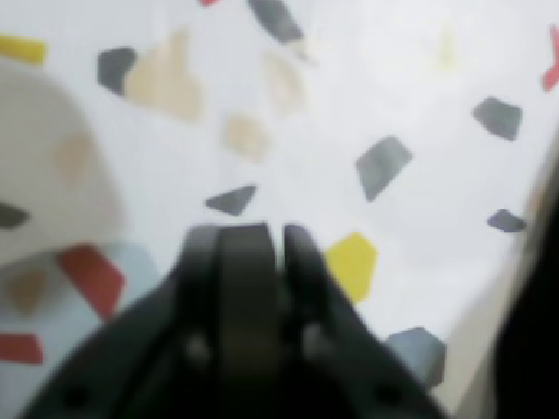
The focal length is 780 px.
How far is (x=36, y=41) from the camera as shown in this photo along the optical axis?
0.14 meters

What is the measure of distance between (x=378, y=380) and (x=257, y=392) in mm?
14

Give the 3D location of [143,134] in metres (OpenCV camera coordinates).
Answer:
(-0.024, -0.013, 0.141)

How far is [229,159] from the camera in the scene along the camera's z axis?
145mm

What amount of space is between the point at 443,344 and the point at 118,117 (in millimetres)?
77

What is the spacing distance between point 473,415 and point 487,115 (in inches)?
2.35

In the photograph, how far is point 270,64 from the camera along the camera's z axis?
146mm

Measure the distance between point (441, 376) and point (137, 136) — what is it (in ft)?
0.25

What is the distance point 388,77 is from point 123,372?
85 millimetres

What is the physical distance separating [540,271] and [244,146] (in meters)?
0.07

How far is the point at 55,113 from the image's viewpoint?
0.14 meters

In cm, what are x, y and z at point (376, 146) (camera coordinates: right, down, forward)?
(1.8, -1.1, 15.2)

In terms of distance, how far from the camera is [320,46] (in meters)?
0.15

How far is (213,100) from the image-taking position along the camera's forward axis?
0.471 feet

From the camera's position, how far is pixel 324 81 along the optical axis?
14.9 centimetres

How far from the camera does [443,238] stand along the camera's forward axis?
0.16 m

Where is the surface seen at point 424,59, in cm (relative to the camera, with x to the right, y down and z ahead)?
(2.7, -2.7, 15.3)

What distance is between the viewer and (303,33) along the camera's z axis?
0.482ft
